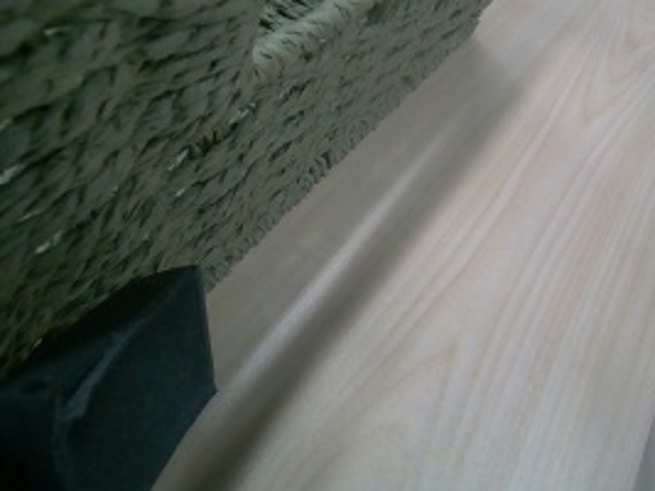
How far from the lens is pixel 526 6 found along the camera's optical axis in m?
0.267

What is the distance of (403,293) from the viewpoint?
16.6 cm

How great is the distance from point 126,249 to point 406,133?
0.137m

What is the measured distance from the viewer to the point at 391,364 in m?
0.153

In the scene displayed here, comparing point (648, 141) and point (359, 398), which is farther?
point (648, 141)

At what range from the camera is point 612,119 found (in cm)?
23.9

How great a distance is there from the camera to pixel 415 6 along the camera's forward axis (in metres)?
0.147

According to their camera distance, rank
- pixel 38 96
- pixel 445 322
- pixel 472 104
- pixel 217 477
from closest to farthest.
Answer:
pixel 38 96 < pixel 217 477 < pixel 445 322 < pixel 472 104

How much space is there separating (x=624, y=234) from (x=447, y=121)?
86 millimetres

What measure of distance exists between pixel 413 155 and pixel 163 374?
0.138 metres

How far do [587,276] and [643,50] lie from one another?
173 mm

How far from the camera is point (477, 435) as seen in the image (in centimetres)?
14.8

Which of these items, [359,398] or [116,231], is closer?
[116,231]

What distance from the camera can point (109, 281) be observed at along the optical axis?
0.086 metres

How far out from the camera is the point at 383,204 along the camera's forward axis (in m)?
0.181

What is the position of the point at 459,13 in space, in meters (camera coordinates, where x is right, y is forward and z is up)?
(0.050, 0.197, 0.088)

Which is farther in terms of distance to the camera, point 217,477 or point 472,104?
point 472,104

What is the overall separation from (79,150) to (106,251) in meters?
0.016

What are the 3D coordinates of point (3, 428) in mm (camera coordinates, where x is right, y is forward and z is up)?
(-34, 61, -19)

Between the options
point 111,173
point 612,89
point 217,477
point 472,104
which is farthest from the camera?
point 612,89

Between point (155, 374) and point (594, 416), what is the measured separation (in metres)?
0.141

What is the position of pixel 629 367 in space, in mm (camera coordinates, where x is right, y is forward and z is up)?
(105, 172, -42)

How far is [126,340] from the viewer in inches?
2.84
